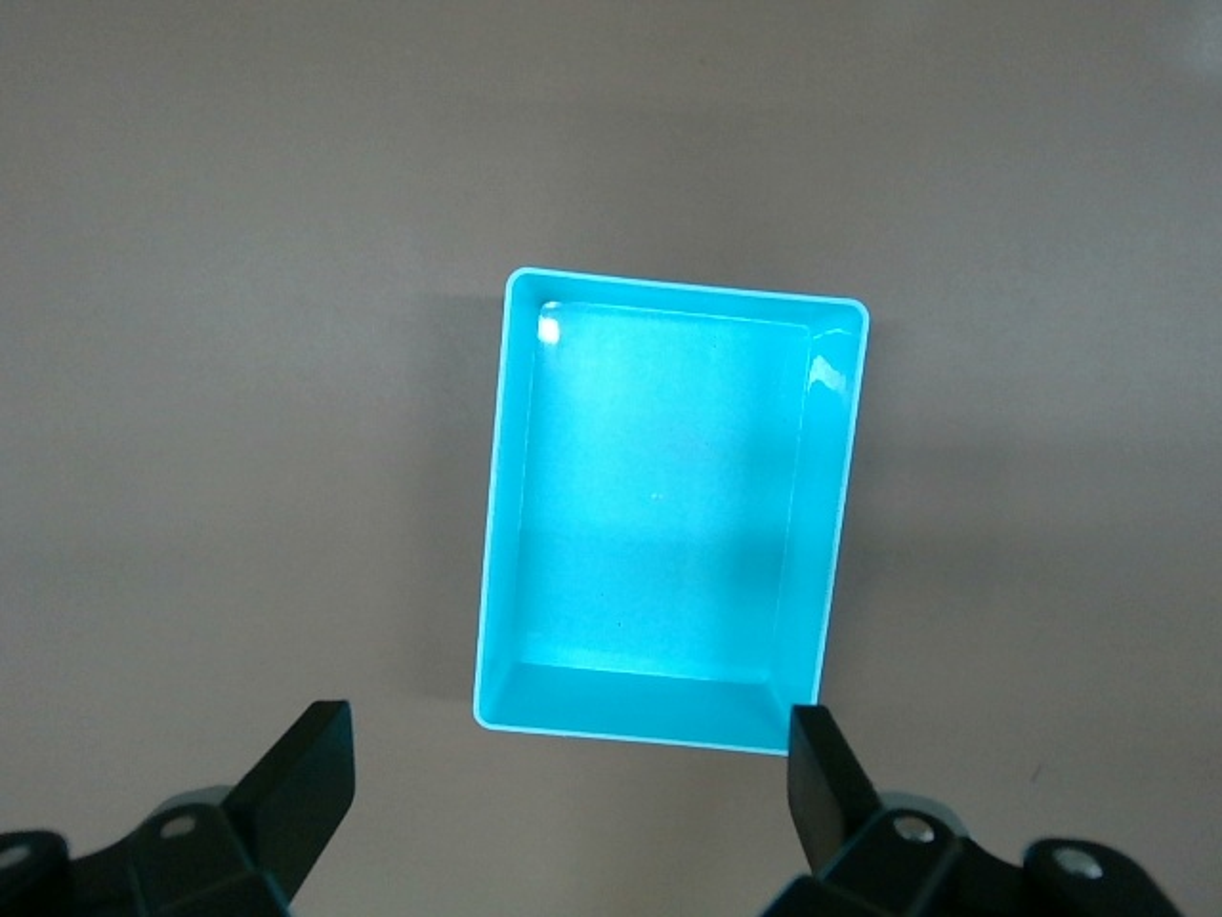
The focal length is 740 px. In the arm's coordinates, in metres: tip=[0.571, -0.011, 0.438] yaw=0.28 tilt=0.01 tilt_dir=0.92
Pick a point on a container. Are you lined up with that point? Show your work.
Container: pixel (650, 516)
Where the gripper would land: (601, 498)
Error right in the picture ≈ 0.039 m
Error up in the picture ≈ -0.016 m
Picture right, in the arm's axes = (cos(yaw), sin(yaw)) = (cos(0.28), sin(0.28)) = (0.961, 0.276)
Picture up, in the arm's axes = (-sin(yaw), cos(yaw)) = (-0.276, 0.961)
Move = error right * picture right + error up * picture up = 0.039 * (0.961, 0.276) + (-0.016) * (-0.276, 0.961) = (0.042, -0.005) m
Goal = tip + move = (0.571, -0.011) + (0.042, -0.005) = (0.613, -0.016) m
Length of the move = sqrt(0.042^2 + (-0.005)^2) = 0.042 m
Lined up (within 0.02 m)? 0.042 >= 0.02, so no
